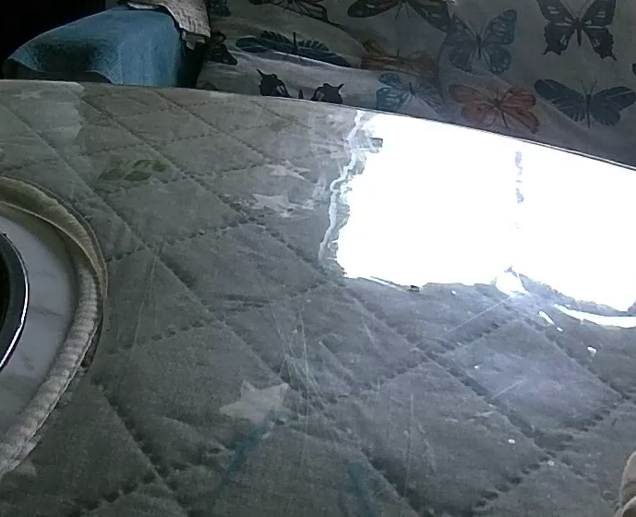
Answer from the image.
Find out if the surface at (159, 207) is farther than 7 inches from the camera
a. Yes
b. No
a
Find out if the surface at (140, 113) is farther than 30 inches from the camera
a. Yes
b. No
b
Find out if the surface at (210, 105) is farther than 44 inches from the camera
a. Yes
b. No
b
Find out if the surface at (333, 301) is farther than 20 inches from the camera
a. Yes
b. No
b
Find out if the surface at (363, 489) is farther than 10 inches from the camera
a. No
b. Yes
a
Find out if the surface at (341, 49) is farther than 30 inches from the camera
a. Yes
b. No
a
